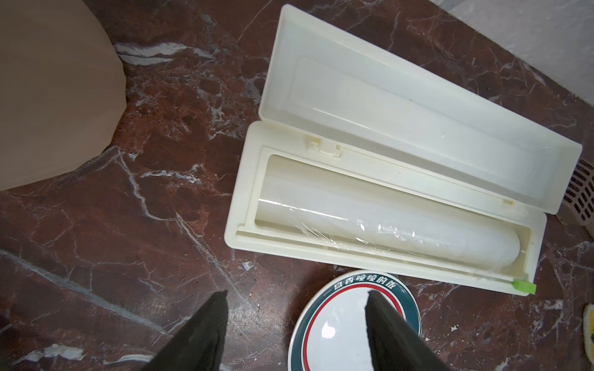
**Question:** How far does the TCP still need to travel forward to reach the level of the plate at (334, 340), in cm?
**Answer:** 9 cm.

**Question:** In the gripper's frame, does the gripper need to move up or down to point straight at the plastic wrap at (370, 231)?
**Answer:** Down.

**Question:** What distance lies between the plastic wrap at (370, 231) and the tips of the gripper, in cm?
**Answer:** 11 cm.

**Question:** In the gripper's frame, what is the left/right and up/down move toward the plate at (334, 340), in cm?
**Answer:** Right 5 cm / down 20 cm.

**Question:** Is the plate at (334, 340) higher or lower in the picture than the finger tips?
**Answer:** Lower.

